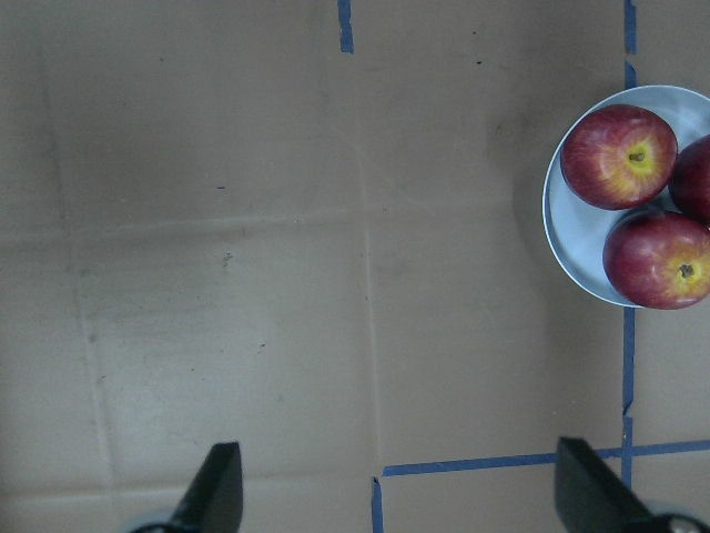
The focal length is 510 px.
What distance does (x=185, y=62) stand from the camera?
0.419 meters

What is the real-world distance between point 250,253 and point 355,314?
0.106 meters

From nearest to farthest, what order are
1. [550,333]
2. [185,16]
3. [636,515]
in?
[636,515] → [185,16] → [550,333]

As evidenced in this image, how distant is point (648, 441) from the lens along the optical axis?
1.570 feet

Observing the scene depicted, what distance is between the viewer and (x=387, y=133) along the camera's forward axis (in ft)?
1.417

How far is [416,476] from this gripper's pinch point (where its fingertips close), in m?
0.348

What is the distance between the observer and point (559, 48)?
42.6 centimetres

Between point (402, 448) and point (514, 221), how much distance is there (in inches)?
9.00

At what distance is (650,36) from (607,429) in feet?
1.141

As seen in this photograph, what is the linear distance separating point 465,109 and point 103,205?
316mm

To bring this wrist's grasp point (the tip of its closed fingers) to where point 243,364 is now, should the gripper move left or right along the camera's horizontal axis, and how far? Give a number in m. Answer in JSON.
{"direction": "left", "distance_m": 0.116}

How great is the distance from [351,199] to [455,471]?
26.9 centimetres

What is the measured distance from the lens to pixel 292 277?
447 millimetres

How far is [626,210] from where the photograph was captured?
1.441 ft

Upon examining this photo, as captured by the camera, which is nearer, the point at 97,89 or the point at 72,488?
the point at 97,89

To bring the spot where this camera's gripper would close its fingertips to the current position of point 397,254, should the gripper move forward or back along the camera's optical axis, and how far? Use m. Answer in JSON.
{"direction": "forward", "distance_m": 0.287}

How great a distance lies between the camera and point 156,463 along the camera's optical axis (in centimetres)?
46.7

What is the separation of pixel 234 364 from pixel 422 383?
0.169 meters

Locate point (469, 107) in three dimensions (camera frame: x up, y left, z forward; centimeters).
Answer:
(13.1, -9.1, 43.1)

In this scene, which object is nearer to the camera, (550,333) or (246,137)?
(246,137)

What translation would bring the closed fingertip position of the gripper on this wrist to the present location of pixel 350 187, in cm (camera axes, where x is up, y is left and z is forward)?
(12.5, 2.1, 27.8)

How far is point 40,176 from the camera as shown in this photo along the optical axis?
0.428m

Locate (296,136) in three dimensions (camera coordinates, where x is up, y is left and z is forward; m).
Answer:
(0.106, 0.055, 0.430)

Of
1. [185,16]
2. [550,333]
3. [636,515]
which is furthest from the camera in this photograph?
[550,333]

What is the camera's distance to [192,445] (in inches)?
18.33

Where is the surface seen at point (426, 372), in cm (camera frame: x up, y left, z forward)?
(-9.9, -5.8, 46.2)
